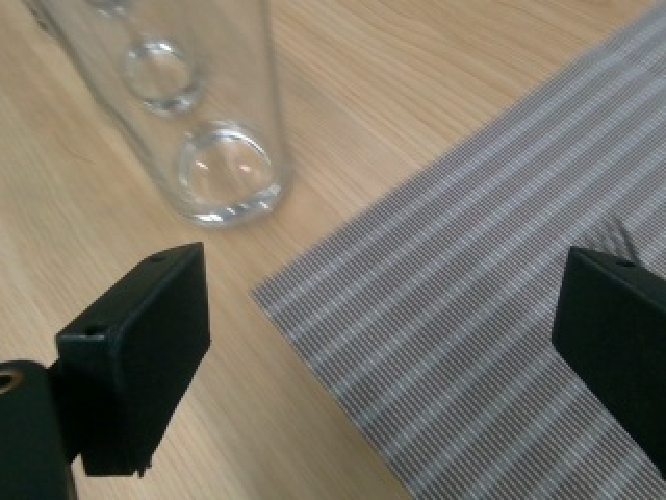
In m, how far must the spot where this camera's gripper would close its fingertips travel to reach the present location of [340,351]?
0.057

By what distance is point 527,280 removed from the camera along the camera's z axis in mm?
172

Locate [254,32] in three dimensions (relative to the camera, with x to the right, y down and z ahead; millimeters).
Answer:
(-43, -121, 250)

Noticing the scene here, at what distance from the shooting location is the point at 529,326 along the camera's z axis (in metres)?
0.163

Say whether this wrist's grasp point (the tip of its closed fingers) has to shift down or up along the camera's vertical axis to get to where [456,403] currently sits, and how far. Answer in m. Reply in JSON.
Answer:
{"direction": "down", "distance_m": 0.045}

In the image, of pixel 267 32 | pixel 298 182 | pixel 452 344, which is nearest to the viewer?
pixel 452 344

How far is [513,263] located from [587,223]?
0.126 feet

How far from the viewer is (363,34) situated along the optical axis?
0.251 metres

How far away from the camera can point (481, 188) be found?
0.195 meters

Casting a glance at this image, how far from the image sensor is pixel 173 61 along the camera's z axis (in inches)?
9.24

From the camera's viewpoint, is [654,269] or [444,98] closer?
[654,269]

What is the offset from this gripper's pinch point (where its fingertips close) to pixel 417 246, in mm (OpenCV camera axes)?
(24, -8, 69)

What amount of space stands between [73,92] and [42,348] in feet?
0.459

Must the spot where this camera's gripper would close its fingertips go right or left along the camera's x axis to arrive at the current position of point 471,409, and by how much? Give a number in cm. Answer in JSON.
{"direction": "right", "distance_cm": 3.6}

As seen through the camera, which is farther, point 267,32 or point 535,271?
point 267,32

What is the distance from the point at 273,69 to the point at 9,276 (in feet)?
0.509

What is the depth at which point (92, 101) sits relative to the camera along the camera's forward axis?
9.09 inches

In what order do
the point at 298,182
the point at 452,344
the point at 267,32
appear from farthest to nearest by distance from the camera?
1. the point at 267,32
2. the point at 298,182
3. the point at 452,344

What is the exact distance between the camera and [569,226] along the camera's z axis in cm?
18.3

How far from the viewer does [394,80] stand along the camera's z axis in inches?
9.12

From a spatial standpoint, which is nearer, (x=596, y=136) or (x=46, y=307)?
(x=46, y=307)

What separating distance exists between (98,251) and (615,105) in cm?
24.5

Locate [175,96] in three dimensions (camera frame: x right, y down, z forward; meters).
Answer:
(-0.078, -0.076, 0.224)

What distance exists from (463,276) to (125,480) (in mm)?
135

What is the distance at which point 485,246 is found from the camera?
0.590 ft

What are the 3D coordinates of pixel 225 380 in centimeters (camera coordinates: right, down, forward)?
(-3.7, 4.5, 15.7)

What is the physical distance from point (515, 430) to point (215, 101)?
19.2cm
